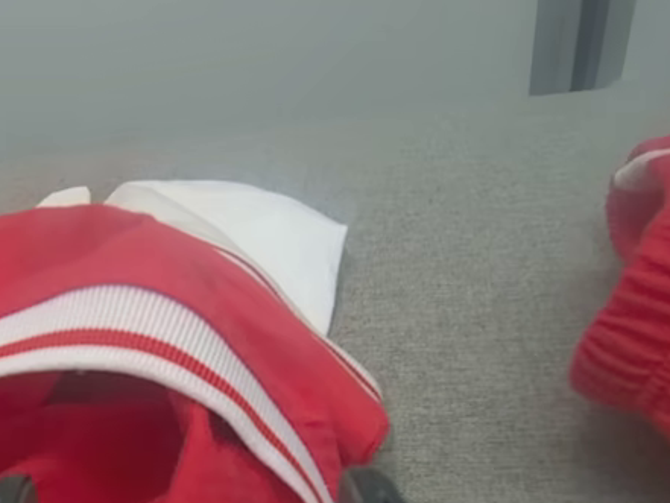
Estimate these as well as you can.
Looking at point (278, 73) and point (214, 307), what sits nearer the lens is point (214, 307).
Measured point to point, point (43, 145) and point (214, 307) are 0.59 m apart.
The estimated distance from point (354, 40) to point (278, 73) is 0.06 m.
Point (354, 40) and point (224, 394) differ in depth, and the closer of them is point (224, 394).
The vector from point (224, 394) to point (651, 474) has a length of 0.10 m.
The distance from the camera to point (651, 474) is 0.17 m.
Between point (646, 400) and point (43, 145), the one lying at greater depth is point (43, 145).
